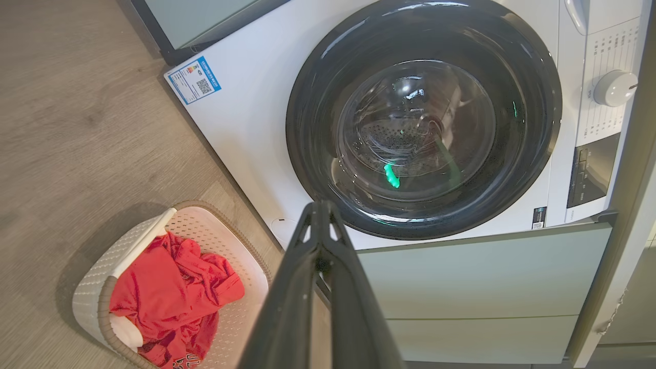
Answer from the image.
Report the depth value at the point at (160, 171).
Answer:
514 millimeters.
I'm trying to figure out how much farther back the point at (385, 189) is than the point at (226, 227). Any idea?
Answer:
109 millimeters.
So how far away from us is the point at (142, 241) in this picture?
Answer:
318 millimeters.
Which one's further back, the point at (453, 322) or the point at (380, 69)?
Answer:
The point at (453, 322).
